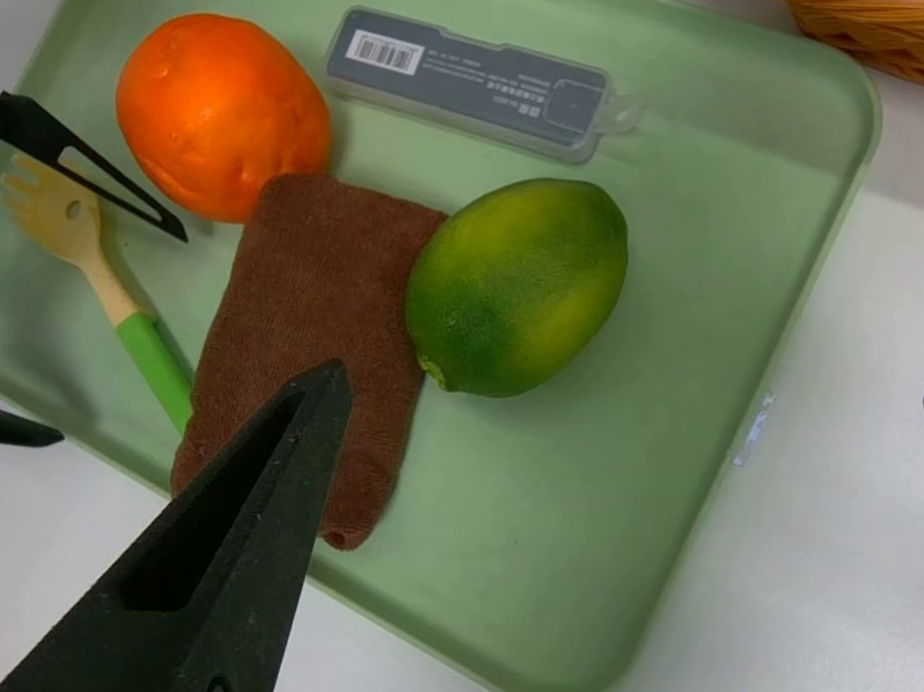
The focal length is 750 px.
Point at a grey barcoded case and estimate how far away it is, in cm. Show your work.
Position in the image: (474, 83)
Endpoints: (329, 47), (631, 128)
Apparent size = sqrt((631 - 329)^2 + (128 - 47)^2) = 313 px
Actual size ≈ 13.6 cm
Distance = focal length * actual size / apparent size = 750 * 13.6 / 313 = 32.6 cm
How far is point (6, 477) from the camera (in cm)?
34.1
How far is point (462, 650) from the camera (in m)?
0.284
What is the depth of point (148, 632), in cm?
7.0
